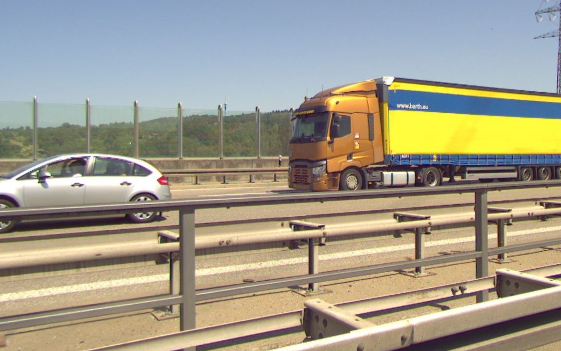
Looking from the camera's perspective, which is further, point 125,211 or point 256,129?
point 256,129

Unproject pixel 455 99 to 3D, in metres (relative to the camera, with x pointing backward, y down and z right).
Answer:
(-20.39, -2.93, 7.11)

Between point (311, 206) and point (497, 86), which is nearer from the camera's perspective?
point (311, 206)

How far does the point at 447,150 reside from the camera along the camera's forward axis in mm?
20168

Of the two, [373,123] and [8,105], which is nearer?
[373,123]

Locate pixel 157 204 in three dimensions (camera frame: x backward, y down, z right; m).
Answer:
(-11.18, 0.58, -2.60)

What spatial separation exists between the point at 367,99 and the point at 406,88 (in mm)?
1820

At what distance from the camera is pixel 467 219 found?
21.1ft

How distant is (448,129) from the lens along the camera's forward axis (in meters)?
20.2

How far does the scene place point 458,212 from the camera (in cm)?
622

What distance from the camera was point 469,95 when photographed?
68.0 ft

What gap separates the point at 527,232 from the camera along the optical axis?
8.45 metres

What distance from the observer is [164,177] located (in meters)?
11.1

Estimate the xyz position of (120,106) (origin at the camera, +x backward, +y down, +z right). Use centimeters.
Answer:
(-2286, -292, -702)

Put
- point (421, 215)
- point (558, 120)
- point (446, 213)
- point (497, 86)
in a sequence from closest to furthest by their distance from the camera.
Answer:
point (421, 215) < point (446, 213) < point (497, 86) < point (558, 120)

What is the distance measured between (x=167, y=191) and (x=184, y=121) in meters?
13.5

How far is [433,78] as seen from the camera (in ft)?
65.1

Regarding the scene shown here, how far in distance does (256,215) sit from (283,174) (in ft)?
50.3

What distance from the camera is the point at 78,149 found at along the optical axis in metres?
22.1

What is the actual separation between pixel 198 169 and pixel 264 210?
184 cm

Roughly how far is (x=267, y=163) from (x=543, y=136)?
1284 cm

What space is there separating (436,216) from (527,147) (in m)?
19.8

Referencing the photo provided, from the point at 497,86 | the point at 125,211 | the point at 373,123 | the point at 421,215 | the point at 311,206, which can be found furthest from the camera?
the point at 497,86
